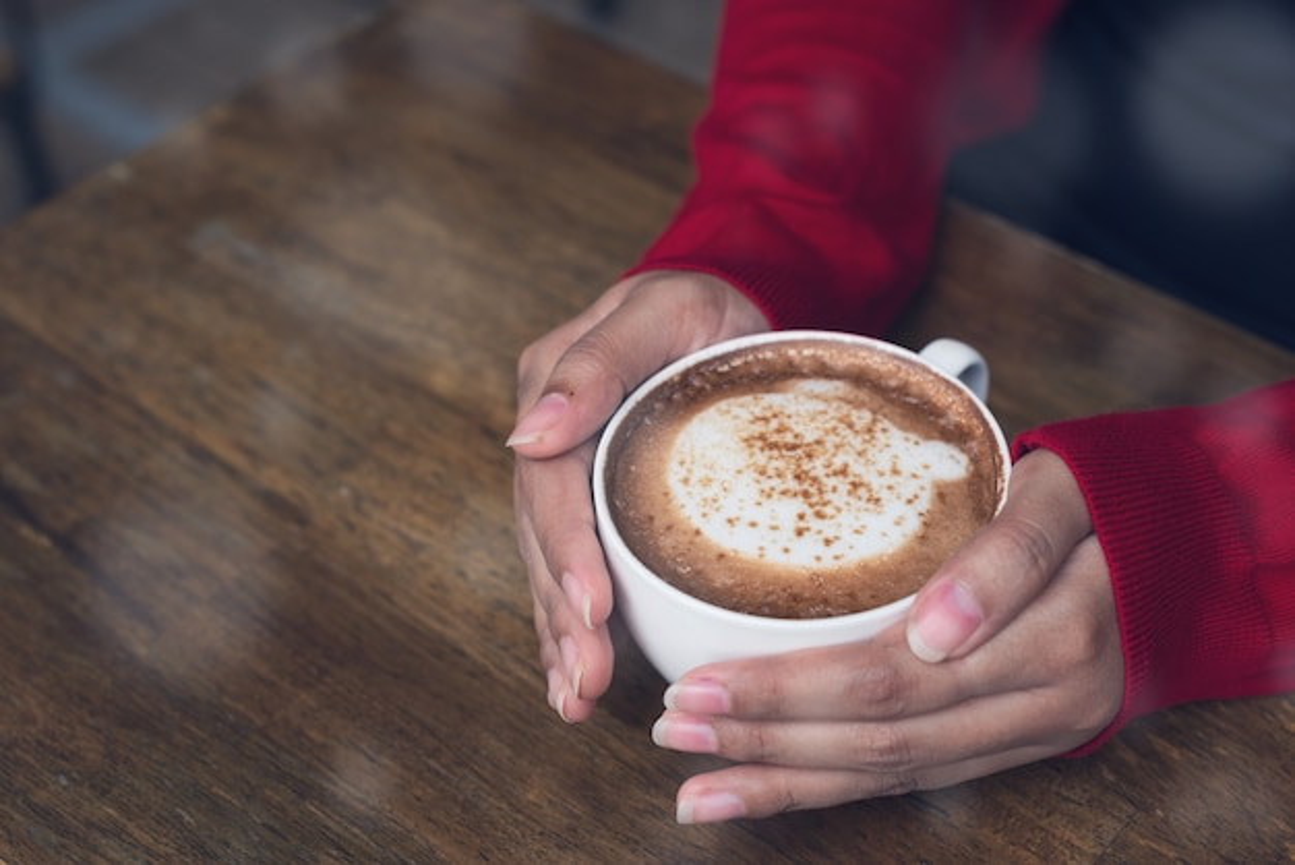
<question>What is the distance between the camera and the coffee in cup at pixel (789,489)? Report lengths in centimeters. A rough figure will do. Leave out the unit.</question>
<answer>54</answer>
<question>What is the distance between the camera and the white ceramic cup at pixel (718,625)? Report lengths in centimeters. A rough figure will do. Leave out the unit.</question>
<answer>51</answer>
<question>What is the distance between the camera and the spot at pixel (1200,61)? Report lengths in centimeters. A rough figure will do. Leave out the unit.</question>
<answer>78</answer>
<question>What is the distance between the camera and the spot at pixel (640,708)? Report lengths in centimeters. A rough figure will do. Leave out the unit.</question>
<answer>58</answer>
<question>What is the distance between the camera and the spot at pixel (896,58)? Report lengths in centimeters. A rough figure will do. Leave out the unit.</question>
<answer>74</answer>
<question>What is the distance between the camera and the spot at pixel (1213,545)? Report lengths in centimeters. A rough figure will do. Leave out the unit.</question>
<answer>58</answer>
